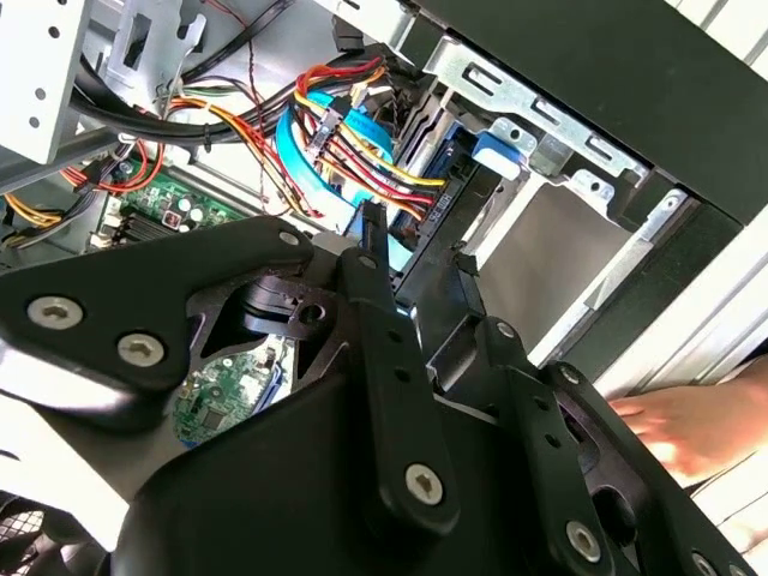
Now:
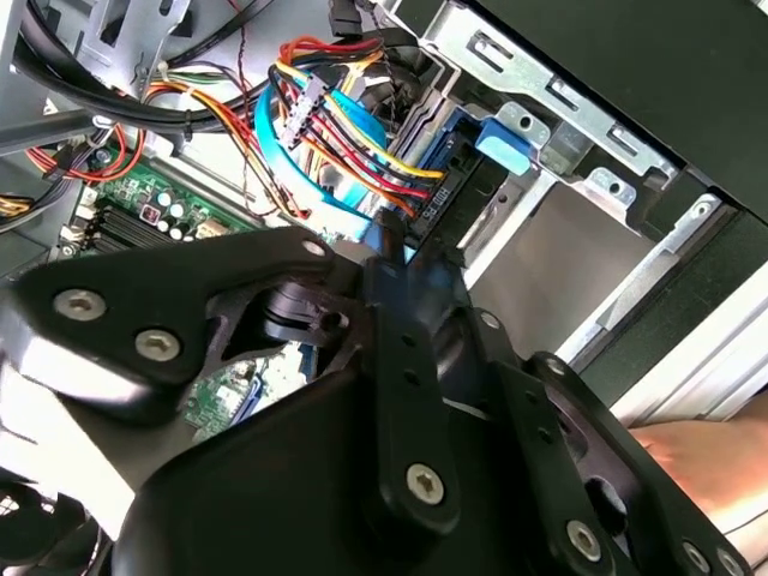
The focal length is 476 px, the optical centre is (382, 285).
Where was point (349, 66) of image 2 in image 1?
[356, 84]
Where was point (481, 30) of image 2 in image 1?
[474, 62]
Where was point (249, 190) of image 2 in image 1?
[265, 193]
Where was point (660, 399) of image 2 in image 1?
[655, 368]
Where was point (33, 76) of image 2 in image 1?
[74, 107]
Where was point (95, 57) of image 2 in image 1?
[119, 79]
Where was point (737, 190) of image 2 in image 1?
[698, 186]
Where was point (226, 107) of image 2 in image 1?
[241, 119]
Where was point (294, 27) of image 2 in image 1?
[299, 39]
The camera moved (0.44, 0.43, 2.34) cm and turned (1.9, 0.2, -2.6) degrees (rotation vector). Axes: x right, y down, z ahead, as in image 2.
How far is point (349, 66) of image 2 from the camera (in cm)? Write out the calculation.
Match in image 1: (356, 84)
Lens distortion: small
Corrected for the turn = (356, 84) rotated by (-1.9, -0.2, 2.6) degrees = (363, 101)
Disparity in y = 101 - 66 = 35 px
Pixels from centre = 101 - 285 = -184 px
Depth = (focal length * move down - pixels from centre * move ahead) / disparity = (476 * 0.43 - (-184) * 2.34) / 35 = (204.68 - (-430.56)) / 35 = 635.24 / 35 = 18.1 cm
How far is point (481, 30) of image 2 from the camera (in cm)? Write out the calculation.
Match in image 1: (474, 62)
Lens distortion: small
Corrected for the turn = (474, 62) rotated by (-1.9, -0.2, 2.6) degrees = (480, 85)
Disparity in y = 85 - 30 = 55 px
Pixels from centre = 85 - 285 = -200 px
Depth = (focal length * move down - pixels from centre * move ahead) / disparity = (476 * 0.43 - (-200) * 2.34) / 55 = (204.68 - (-468)) / 55 = 672.68 / 55 = 12.2 cm
